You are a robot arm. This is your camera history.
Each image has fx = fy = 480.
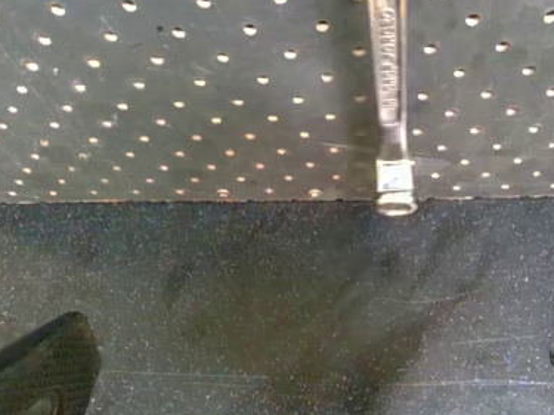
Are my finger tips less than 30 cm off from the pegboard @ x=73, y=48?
Yep.

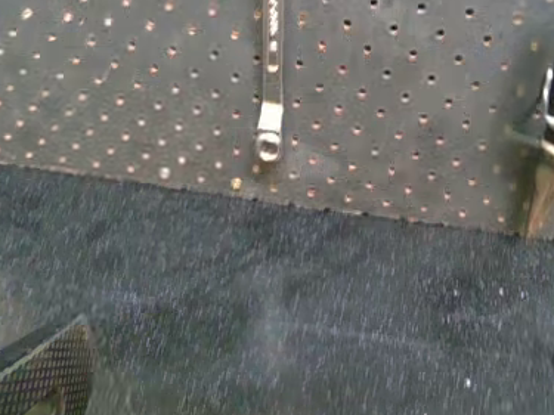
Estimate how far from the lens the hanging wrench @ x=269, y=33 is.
Close to 25.8 cm.

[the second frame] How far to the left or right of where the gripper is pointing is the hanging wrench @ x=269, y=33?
I'd say 3.6 cm left.

